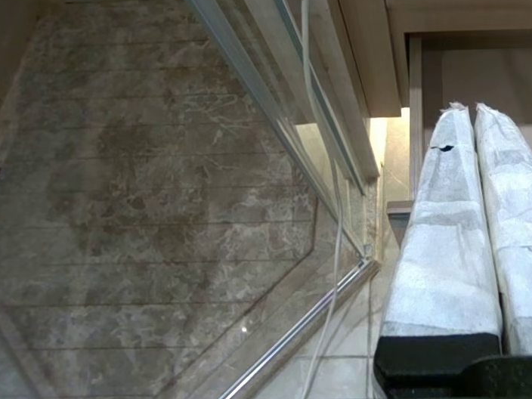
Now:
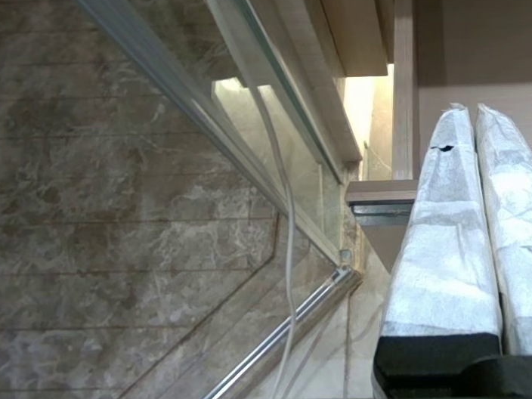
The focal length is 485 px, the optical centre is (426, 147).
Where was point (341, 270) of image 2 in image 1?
[365, 260]
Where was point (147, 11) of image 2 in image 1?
[288, 114]
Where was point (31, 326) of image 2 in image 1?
[131, 301]
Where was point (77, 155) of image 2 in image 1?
[155, 171]
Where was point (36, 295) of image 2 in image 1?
[133, 278]
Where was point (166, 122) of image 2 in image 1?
[224, 145]
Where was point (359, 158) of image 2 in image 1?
[377, 175]
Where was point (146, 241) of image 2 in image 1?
[214, 238]
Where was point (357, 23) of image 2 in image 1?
[381, 84]
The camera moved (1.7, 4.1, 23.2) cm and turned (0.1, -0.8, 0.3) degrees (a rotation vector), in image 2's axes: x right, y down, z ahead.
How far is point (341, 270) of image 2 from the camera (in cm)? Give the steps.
Match in image 1: (365, 260)
Lens distortion: small
With the camera's turn undone = (365, 260) rotated by (-0.1, 0.8, -0.3) degrees = (372, 261)
Shift in x = 372 - 341 = 31 px
Pixels from centre = 372 - 426 = -54 px
Depth = (focal length · move right - pixels from centre · move ahead) / shift = (485 · 1.7 - (-54) · 23.2) / 31 = (824.5 - (-1252.8)) / 31 = 2077.3 / 31 = 67.0 cm
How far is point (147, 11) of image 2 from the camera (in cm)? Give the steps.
Match in image 1: (288, 114)
Lens distortion: small
With the camera's turn undone = (288, 114) rotated by (-0.1, 0.8, -0.3) degrees = (295, 116)
Shift in x = 295 - 147 = 148 px
Pixels from centre = 295 - 426 = -131 px
Depth = (focal length · move right - pixels from centre · move ahead) / shift = (485 · 1.7 - (-131) · 23.2) / 148 = (824.5 - (-3039.2)) / 148 = 3863.7 / 148 = 26.1 cm
